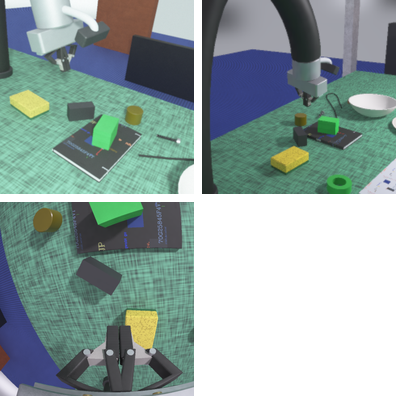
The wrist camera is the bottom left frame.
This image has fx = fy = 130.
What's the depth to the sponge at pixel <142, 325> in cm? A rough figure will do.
22
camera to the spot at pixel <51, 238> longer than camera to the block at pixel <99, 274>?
yes
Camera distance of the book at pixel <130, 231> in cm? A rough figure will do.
18
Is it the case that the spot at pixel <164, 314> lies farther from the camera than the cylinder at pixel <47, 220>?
yes
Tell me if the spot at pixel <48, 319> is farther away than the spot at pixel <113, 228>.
yes
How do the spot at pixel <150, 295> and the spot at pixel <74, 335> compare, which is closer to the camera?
spot at pixel <150, 295>
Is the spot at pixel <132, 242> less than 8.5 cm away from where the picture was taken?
no
